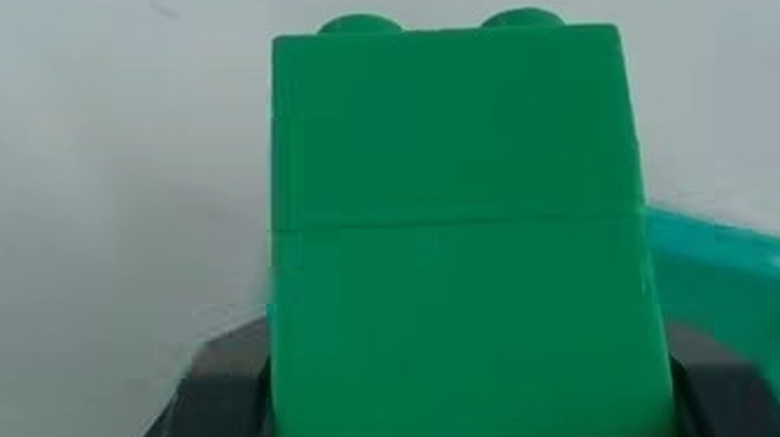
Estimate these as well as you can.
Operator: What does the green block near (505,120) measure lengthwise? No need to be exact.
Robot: 0.03 meters.
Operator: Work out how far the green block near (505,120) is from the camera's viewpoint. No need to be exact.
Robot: 0.08 meters.
